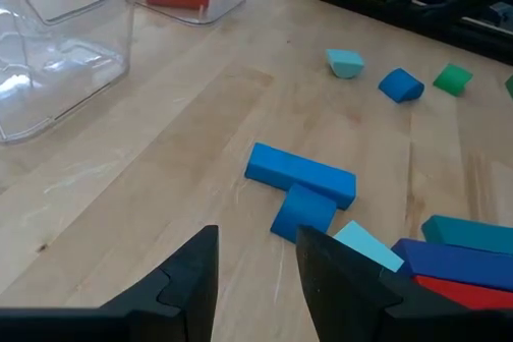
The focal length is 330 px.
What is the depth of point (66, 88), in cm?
26.4
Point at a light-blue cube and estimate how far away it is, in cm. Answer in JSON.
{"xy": [345, 60], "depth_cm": 34.8}
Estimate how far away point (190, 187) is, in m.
0.218
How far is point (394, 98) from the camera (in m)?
0.341
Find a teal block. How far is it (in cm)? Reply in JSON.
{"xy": [354, 237], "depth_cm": 19.0}
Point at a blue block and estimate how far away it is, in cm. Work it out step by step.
Position in the image: (277, 168)
Edge pixels: (249, 159), (355, 194)
Apparent span = sqrt((355 - 249)^2 + (194 - 159)^2) = 112 px
Actual span ≈ 7.4 cm
Distance from the camera = focal length * actual span / apparent span = 330 * 7.4 / 112 = 21.8 cm
